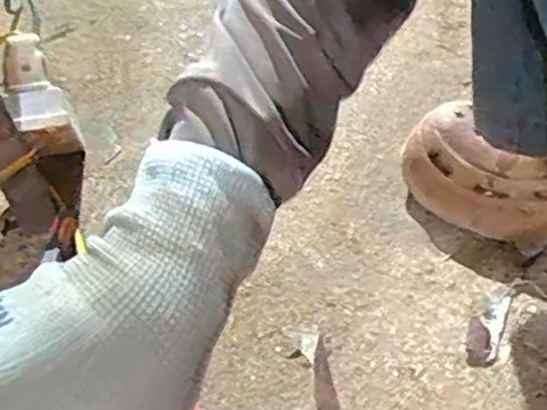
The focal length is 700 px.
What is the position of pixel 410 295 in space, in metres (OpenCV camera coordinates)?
(0.101, 0.066, 0.510)

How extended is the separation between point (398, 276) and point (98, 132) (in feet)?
0.991

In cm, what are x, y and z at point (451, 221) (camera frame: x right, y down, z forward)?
(14.2, 1.3, 55.2)

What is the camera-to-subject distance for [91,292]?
0.213m

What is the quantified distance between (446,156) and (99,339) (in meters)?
0.400

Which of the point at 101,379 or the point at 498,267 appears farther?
the point at 498,267

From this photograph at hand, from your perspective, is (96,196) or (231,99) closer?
(231,99)

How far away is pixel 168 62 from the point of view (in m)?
0.750

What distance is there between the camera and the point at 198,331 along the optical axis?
217mm

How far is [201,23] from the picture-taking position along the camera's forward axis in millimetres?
800

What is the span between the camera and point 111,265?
0.722 ft

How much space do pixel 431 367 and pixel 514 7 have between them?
0.237m

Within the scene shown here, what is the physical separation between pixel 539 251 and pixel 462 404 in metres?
0.158

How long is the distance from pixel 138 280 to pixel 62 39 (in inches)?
24.09

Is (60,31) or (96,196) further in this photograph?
(60,31)

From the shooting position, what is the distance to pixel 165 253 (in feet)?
0.720

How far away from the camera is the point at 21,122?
1.703 feet

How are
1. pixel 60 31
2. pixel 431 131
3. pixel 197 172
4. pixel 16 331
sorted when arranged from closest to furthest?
pixel 16 331
pixel 197 172
pixel 431 131
pixel 60 31

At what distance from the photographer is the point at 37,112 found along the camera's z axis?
520 millimetres

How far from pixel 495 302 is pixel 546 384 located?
70mm

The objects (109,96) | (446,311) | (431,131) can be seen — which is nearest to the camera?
(446,311)

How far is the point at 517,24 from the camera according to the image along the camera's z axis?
42.3cm

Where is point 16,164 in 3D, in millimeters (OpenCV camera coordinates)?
(-186, -30, 510)
